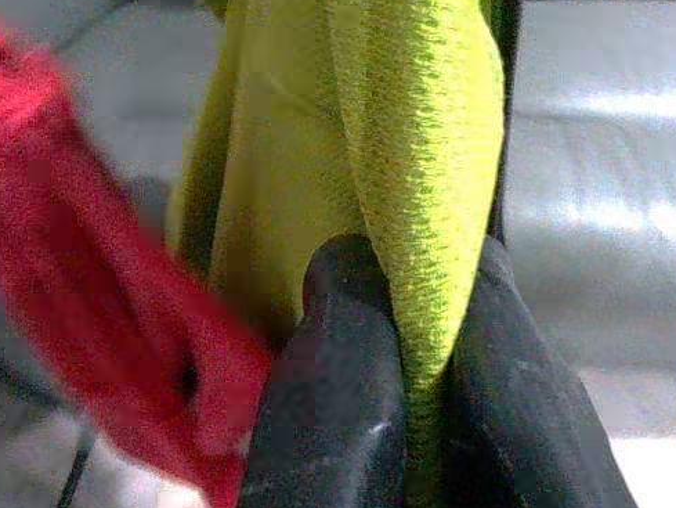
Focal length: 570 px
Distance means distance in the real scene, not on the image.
(1) Calculate the distance from point [610, 291] to point [372, 278].
Solution: ~565mm.
(2) Calculate the distance from point [480, 78] to point [584, 305].
Solution: ~582mm.
(3) Calculate the distance from point [555, 218] to point [108, 26].
Solution: ~712mm.
